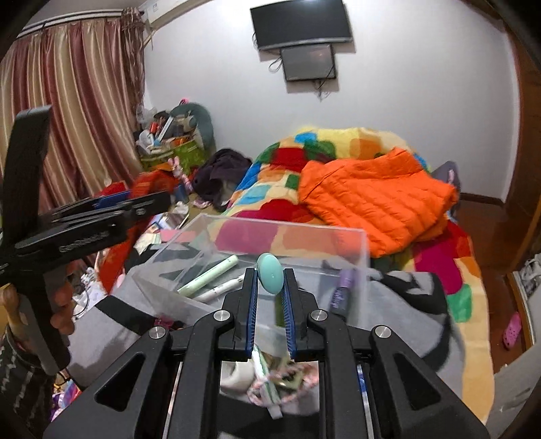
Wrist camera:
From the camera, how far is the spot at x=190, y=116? 1659 millimetres
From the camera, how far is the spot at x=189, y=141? 1670 millimetres
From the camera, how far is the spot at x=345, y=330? 67 millimetres
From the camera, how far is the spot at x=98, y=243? 95 millimetres
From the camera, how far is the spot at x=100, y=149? 1279 millimetres
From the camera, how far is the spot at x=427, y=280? 240 millimetres
